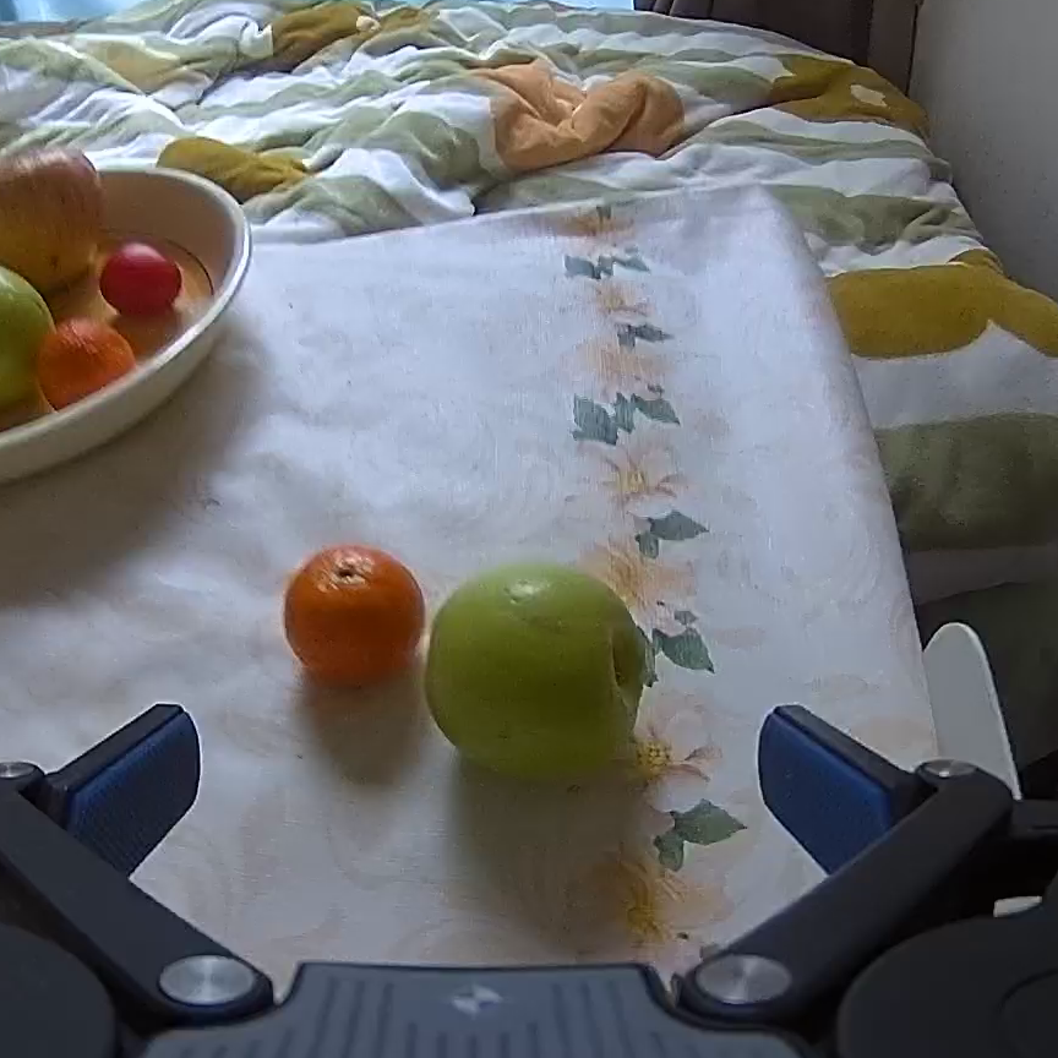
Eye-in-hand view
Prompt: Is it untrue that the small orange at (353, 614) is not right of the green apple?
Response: no

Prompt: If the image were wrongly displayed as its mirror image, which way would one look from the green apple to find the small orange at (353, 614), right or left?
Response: right

